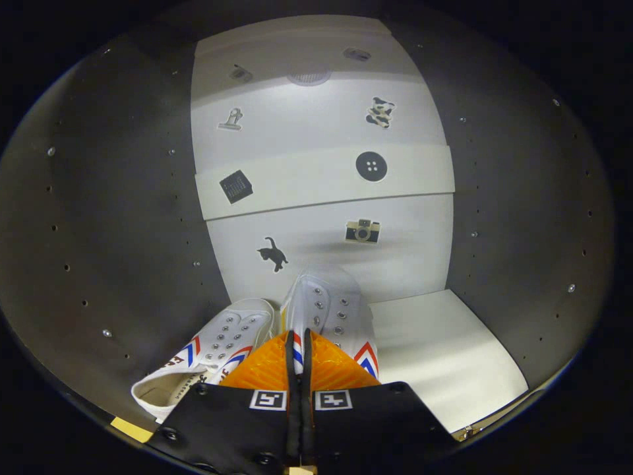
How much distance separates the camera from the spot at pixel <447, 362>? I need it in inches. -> 6.0 inches
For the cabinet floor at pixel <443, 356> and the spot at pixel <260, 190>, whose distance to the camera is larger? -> The spot at pixel <260, 190>
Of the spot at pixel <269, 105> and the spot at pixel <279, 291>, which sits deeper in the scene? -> The spot at pixel <279, 291>
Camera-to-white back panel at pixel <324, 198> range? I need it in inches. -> 10.3 inches
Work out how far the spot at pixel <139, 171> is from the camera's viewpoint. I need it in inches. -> 5.8 inches
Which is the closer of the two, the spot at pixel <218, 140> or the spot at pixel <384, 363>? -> The spot at pixel <384, 363>
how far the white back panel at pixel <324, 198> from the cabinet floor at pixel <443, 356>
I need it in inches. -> 9.9 inches
